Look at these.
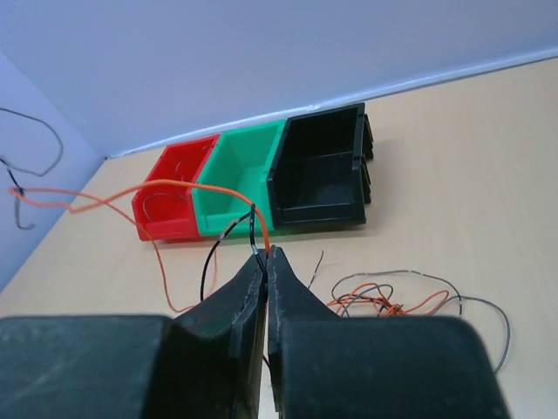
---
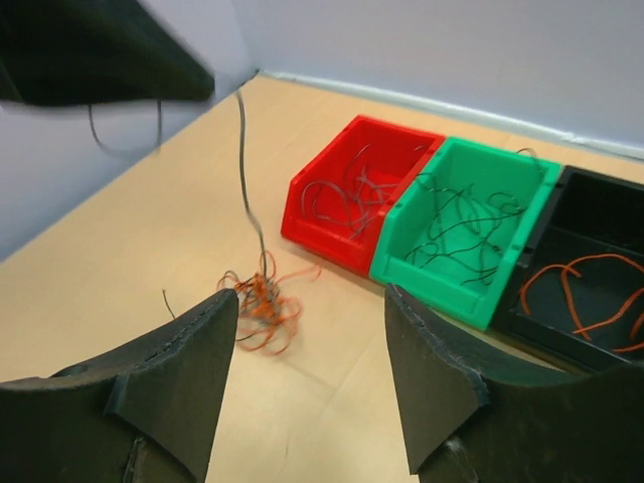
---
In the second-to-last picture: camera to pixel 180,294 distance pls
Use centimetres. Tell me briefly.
Somewhere near 48.1 centimeters.
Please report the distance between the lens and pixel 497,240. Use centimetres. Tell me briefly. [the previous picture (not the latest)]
Estimated at 36.2 centimeters.
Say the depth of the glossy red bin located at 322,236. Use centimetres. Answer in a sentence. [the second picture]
It's roughly 43.0 centimeters from the lens.
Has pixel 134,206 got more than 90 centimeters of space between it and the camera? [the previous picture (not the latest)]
no
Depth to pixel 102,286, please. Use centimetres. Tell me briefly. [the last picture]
Looks like 49.5 centimeters.
